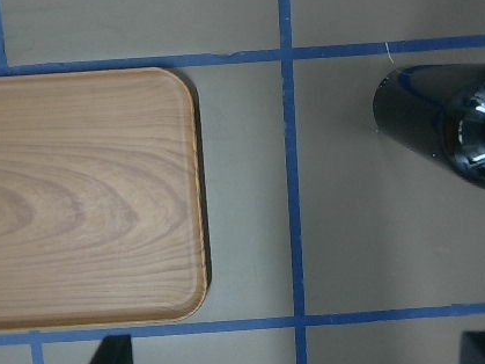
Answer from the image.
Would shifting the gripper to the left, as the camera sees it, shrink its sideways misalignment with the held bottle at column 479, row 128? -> no
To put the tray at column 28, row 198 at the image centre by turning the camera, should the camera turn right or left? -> left
